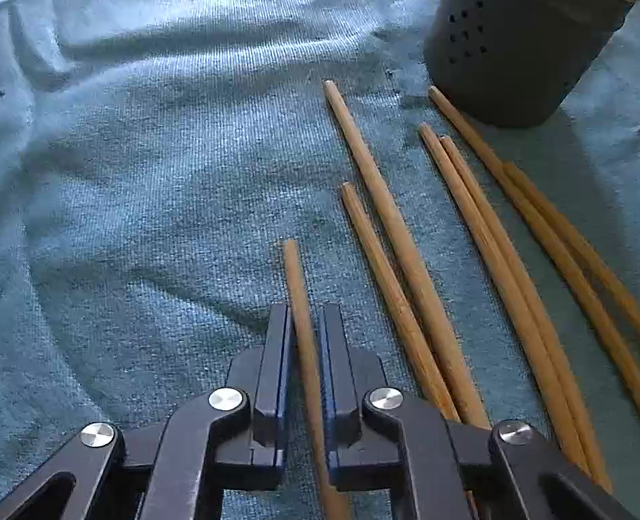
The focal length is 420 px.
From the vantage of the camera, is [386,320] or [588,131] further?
[588,131]

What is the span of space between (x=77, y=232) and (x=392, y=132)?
0.429 feet

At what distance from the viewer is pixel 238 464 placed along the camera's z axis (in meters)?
0.066

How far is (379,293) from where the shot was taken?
0.463 ft

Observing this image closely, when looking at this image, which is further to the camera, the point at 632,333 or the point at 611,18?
the point at 632,333

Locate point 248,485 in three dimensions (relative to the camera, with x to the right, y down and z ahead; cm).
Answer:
(-1.3, 4.2, 6.8)

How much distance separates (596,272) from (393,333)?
92 mm

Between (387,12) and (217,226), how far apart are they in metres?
0.151

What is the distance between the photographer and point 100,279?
131 millimetres

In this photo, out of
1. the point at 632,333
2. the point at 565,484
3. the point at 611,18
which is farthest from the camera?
the point at 632,333

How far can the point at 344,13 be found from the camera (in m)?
0.192

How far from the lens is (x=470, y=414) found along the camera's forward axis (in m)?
0.123

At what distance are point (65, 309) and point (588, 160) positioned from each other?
0.239 meters

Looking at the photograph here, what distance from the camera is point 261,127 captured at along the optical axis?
0.524ft

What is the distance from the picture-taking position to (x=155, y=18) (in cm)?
17.9

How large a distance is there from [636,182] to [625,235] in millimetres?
39

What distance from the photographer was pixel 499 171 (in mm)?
160

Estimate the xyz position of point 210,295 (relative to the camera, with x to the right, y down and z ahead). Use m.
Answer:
(-0.036, 0.012, 0.135)

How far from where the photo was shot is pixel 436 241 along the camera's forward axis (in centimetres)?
15.0

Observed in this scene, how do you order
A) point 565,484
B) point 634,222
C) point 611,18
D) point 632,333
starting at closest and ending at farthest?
point 565,484
point 611,18
point 632,333
point 634,222

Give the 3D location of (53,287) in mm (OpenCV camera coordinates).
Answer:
(-95, 13, 128)

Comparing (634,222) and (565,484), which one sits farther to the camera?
(634,222)
